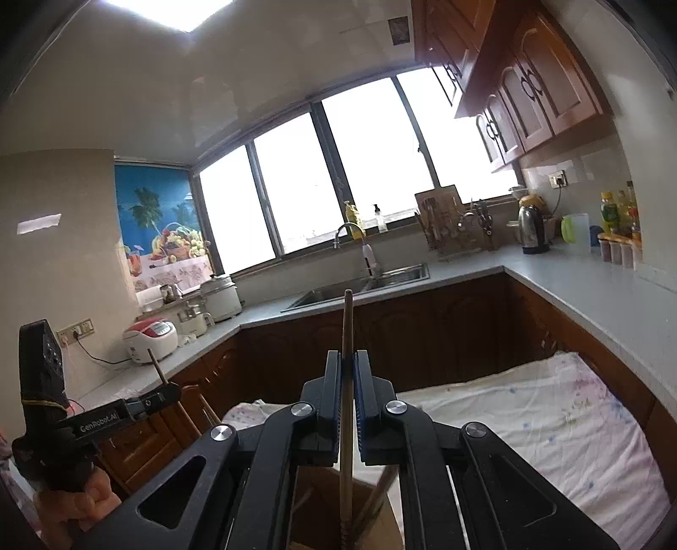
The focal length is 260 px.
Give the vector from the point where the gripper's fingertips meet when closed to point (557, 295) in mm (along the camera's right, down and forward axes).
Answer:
(584, -19, 405)

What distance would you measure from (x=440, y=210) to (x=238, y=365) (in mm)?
1439

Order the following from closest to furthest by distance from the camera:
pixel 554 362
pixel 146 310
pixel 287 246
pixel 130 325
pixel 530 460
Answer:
pixel 530 460
pixel 554 362
pixel 130 325
pixel 146 310
pixel 287 246

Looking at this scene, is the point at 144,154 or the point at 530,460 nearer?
the point at 530,460

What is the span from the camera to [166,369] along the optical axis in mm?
940

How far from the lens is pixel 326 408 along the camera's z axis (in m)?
0.08

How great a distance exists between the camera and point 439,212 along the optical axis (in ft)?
4.46

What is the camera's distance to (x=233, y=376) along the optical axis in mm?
1288

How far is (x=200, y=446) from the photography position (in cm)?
5.5

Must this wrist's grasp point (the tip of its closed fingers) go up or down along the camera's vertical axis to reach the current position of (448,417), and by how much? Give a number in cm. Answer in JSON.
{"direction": "down", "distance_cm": 18.2}

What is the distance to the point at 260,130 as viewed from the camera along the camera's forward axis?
184.1 cm

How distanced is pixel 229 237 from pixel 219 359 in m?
1.34

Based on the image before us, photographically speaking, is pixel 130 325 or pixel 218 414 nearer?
pixel 218 414

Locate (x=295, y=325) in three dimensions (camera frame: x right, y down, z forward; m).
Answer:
(-0.249, 0.191, 1.333)

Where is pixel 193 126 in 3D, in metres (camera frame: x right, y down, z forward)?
(-1.159, -1.259, 1.471)

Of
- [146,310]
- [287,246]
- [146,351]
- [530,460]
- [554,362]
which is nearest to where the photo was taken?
[530,460]

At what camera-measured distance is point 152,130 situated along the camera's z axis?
120.9cm

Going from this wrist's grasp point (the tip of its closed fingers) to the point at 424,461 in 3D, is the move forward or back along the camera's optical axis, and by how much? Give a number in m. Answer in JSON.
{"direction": "back", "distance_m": 0.077}

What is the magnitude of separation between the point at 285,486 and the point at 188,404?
4.100 ft

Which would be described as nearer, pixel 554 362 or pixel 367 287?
pixel 554 362

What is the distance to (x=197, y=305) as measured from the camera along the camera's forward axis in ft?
4.83

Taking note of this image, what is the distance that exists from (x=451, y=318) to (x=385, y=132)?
1.40 m

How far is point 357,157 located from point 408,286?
1.15 metres

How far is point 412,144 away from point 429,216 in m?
0.68

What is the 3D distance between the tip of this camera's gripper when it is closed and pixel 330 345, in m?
1.21

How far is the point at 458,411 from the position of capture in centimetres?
38.2

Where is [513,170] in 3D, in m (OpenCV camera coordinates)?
(1.224, -0.854, 1.441)
